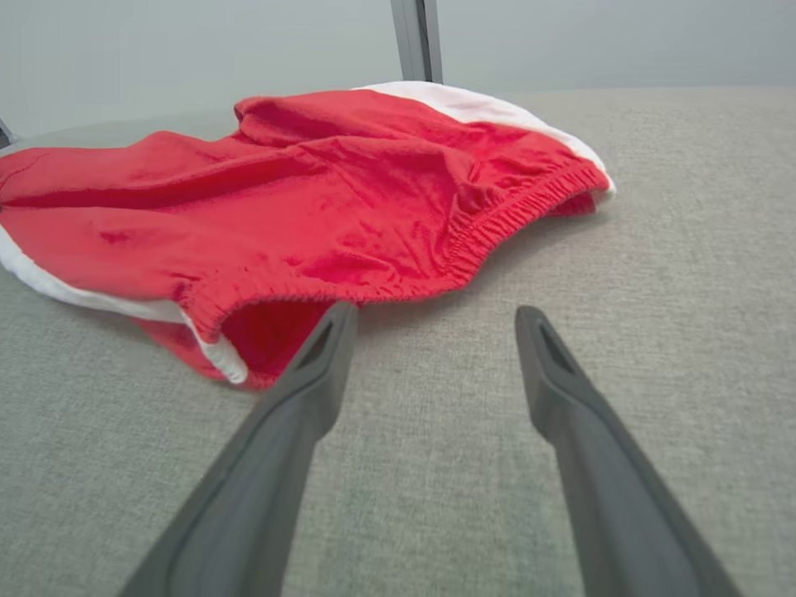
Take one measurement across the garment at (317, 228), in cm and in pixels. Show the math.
Real span ≈ 27.7 cm
Edges: (41, 292), (600, 163)
Span in the image = √((600 − 41)² + (292 − 163)²) = 574 px
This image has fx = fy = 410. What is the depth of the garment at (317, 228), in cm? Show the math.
Depth = focal length × real span / span in the image = 410 × 27.7 / 574 = 19.8 cm
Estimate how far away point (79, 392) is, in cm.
16.7
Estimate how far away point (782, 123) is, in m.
0.262
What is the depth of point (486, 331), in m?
0.162
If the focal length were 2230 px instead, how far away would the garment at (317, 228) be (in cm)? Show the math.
Depth = focal length × real span / span in the image = 2230 × 27.7 / 574 = 107.6 cm
